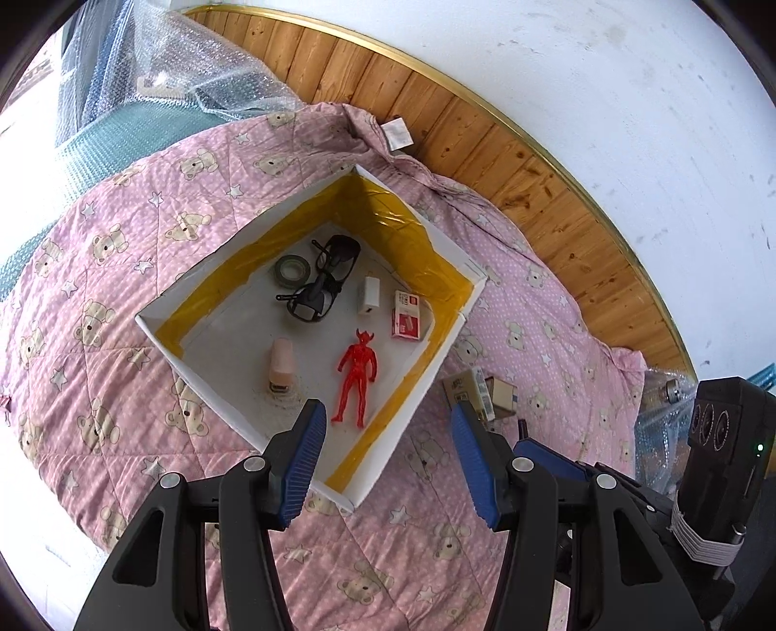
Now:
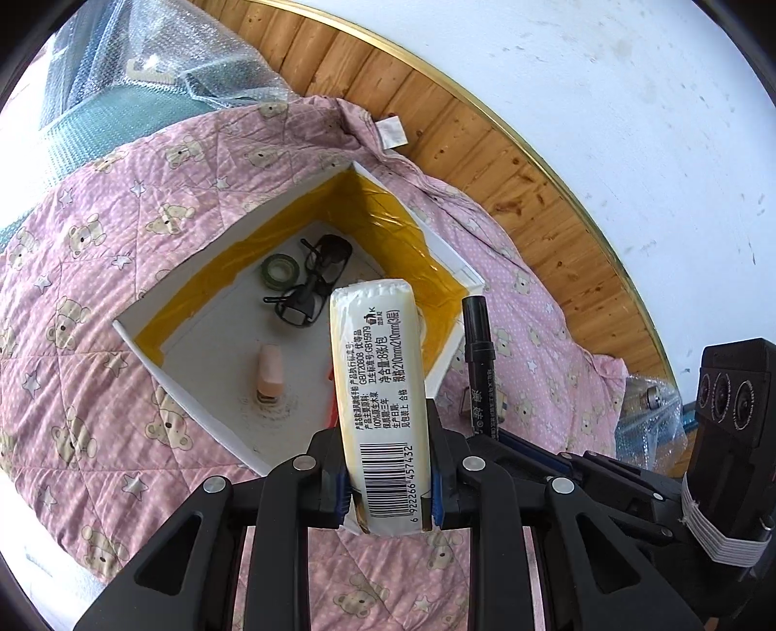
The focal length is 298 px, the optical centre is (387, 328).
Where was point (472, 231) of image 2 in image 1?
[482, 227]
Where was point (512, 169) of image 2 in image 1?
[517, 163]
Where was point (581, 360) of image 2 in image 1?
[598, 353]
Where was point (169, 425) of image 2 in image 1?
[187, 413]
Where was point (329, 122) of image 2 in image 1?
[336, 127]
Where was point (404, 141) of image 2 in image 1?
[409, 141]
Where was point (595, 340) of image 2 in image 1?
[612, 333]
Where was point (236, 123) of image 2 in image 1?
[246, 133]
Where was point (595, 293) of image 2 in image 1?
[610, 284]
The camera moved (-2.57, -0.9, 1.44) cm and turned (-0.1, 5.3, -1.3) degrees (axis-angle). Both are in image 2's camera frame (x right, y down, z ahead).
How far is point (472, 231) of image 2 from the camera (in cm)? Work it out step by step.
Same point in image 1: (482, 227)
Lens distortion: too large to triangulate
Depth by eye ≈ 57.0 cm
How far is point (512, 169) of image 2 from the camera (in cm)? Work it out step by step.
Same point in image 1: (517, 163)
Lens distortion: too large to triangulate
Depth by eye ≈ 47.2 cm
